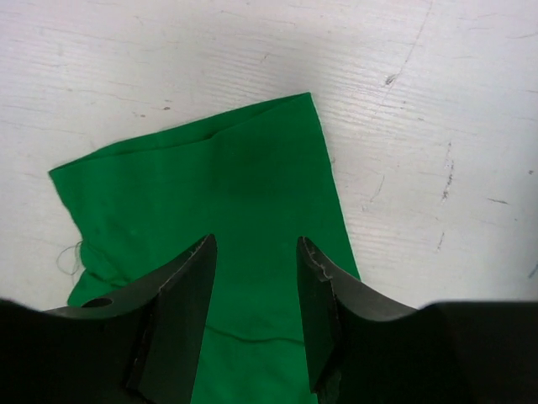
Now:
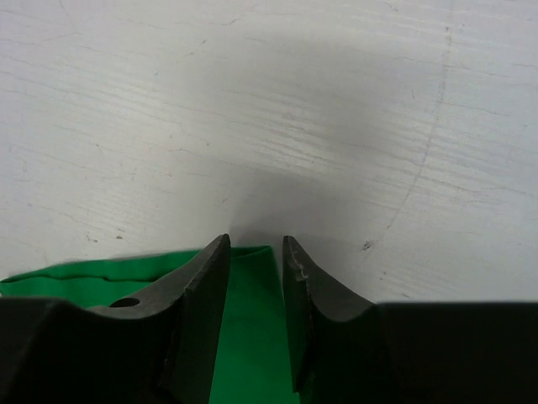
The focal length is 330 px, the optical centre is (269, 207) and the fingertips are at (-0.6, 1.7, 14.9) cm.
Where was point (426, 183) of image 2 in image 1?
[435, 17]
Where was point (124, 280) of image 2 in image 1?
[178, 145]
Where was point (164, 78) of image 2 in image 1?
out of view
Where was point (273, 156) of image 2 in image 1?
[308, 9]
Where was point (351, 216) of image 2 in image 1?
[374, 56]
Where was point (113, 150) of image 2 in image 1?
[154, 20]
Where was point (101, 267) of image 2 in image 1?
[151, 140]
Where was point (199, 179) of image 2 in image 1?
[242, 39]
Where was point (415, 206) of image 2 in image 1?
[426, 39]
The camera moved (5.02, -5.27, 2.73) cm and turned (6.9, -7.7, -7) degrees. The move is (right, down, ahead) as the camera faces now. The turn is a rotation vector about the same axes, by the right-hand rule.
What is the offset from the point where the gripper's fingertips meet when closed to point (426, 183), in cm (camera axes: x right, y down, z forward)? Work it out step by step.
Same point in image 1: (435, 17)
Lens distortion: small
With the camera's turn undone = (435, 17) rotated by (-6.9, 7.7, 7) degrees = (504, 78)
Shift in y = 78 - 183 = -105 px
Pixels from centre = 78 - 207 = -129 px
Depth = (focal length * move down - pixels from centre * move ahead) / shift = (330 * (-5.27) - (-129) * 2.73) / (-105) = (-1739.1 - (-352.17)) / (-105) = -1386.93 / (-105) = 13.2 cm
Right of the camera = (x - centre x) * depth / focal length = (426 - 269) * 13.2 / 330 = 6.3 cm
Down from the camera = (y - centre y) * depth / focal length = (183 - 207) * 13.2 / 330 = -1.0 cm
Offset = (right, down, depth) - fingertips = (6.3, -1.0, 13.2) - (-0.6, 1.7, 14.9) = (6.9, -2.7, -1.7) cm
Between the fingers? no
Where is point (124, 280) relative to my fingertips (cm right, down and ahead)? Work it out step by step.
Same point in image 1: (178, 145)
Lens distortion: small
With the camera's turn undone = (178, 145) rotated by (-6.9, 7.7, 7) degrees = (231, 179)
Shift in x = 231 - 124 = 107 px
Pixels from centre = 231 - 269 = -38 px
Depth = (focal length * move right - pixels from centre * move ahead) / shift = (330 * 5.02 - (-38) * 2.73) / 107 = (1656.6 - (-103.74)) / 107 = 1760.34 / 107 = 16.5 cm
Right of the camera = (x - centre x) * depth / focal length = (124 - 269) * 16.5 / 330 = -7.2 cm
Down from the camera = (y - centre y) * depth / focal length = (280 - 207) * 16.5 / 330 = 3.6 cm
Offset = (right, down, depth) - fingertips = (-7.2, 3.6, 16.5) - (-0.6, 1.7, 14.9) = (-6.6, 1.9, 1.6) cm
Between the fingers? no
